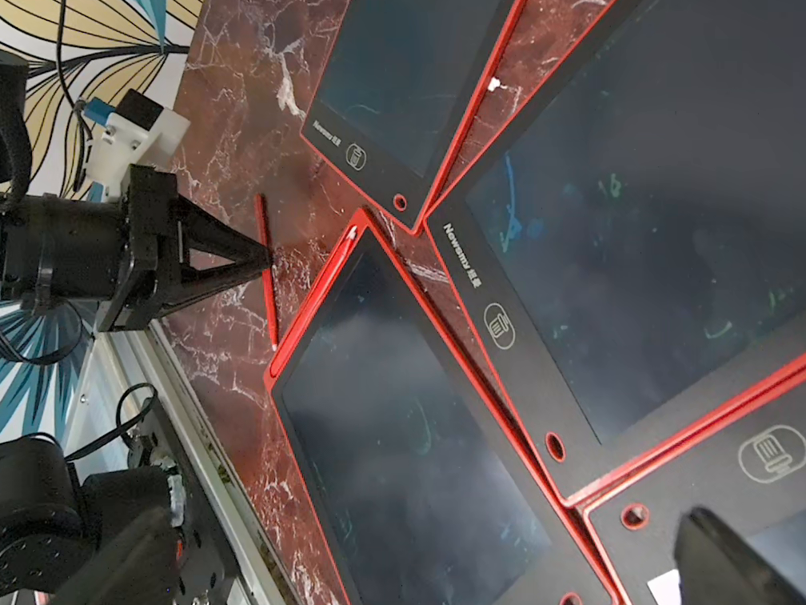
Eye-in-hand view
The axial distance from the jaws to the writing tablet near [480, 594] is 0.082 metres.
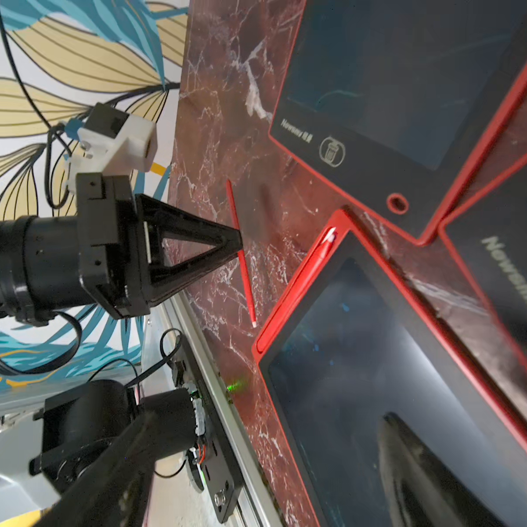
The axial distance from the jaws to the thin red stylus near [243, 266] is 0.170 metres.
